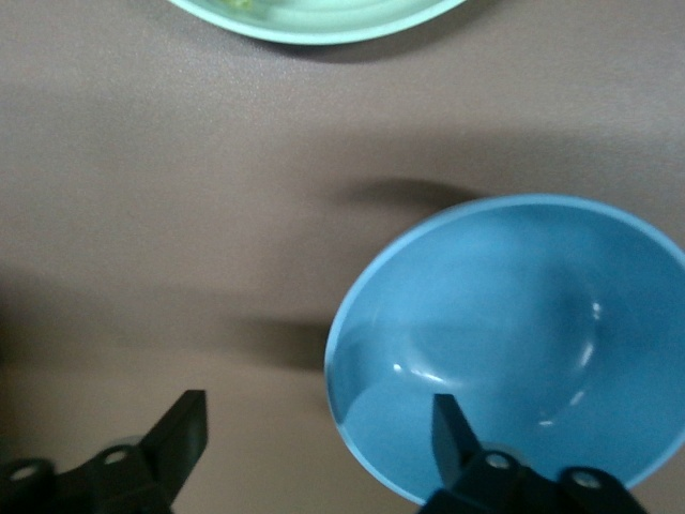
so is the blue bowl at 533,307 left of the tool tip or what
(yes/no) no
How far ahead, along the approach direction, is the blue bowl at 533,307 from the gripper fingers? I'd say 2.6 centimetres.
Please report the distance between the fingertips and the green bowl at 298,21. Estimated at 15.2 centimetres.
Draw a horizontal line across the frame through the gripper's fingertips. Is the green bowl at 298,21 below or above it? The green bowl at 298,21 appears above the gripper's fingertips in the frame.
